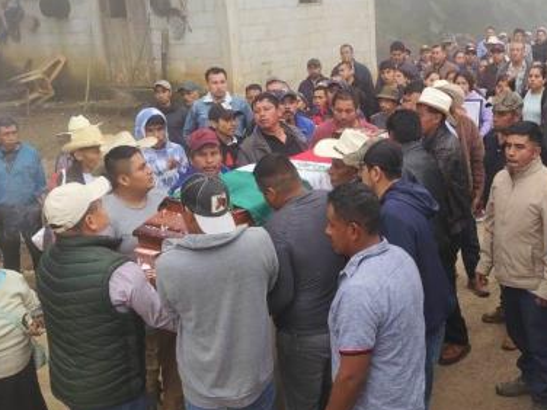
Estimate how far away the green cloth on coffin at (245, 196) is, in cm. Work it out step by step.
Edge pixels: (233, 169), (258, 224)
True span ≈ 35.9 cm
Span in the image = √((258 - 233)² + (224 - 169)²) = 60 px
Focal length ≈ 670 px
Distance = focal length × true span / span in the image = 670 × 35.9 / 60 = 400.9 cm
